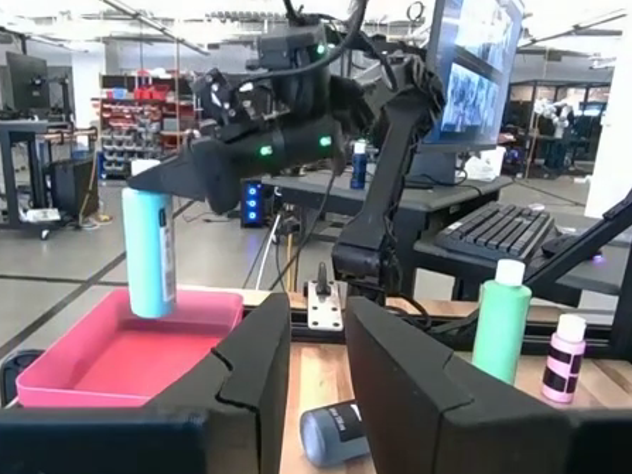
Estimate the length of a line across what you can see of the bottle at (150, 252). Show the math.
Physical size ≈ 4.4 cm
Opposite edges: (127, 254), (172, 251)
Apparent size = √((172 - 127)² + (254 - 251)²) = 45 px
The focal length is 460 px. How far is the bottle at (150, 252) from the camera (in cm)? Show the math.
Distance from the camera = focal length · physical size / apparent size = 460 · 4.4 / 45 = 45.0 cm
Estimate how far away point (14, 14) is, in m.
4.90
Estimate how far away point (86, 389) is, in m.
0.52
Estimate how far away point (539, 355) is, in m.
0.63
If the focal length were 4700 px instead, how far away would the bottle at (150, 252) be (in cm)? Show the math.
Distance from the camera = focal length · physical size / apparent size = 4700 · 4.4 / 45 = 459.6 cm
